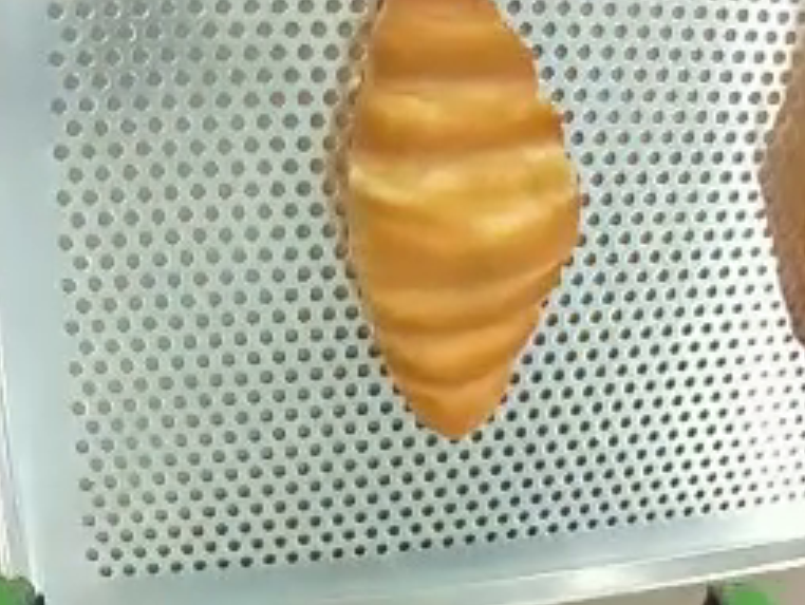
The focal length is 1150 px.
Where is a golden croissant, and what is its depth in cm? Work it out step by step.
Pixel: (454, 182)
Opposite edges: (343, 196), (578, 196)
Size in the image = 578 − 343 = 235 px
Actual size ≈ 6.7 cm
Depth = focal length × actual size / size in the image = 1150 × 6.7 / 235 = 32.8 cm
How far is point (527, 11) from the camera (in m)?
0.345
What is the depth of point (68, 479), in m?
0.365
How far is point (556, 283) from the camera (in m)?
0.343
